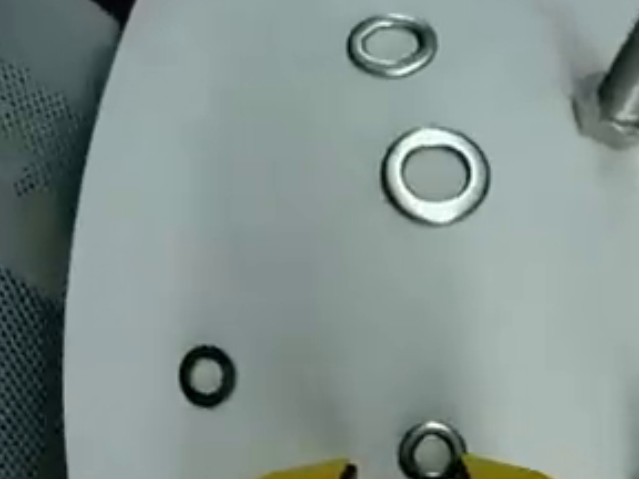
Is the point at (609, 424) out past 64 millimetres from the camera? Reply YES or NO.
YES
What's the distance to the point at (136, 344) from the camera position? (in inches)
It's roughly 5.9 inches from the lens.
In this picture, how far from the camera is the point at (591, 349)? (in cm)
It's roughly 12.6 centimetres from the lens.
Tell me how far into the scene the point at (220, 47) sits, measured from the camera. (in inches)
The depth is 7.7 inches.
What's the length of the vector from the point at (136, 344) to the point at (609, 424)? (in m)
The distance is about 0.157 metres.
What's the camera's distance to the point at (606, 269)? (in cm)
That's 13.4 centimetres.
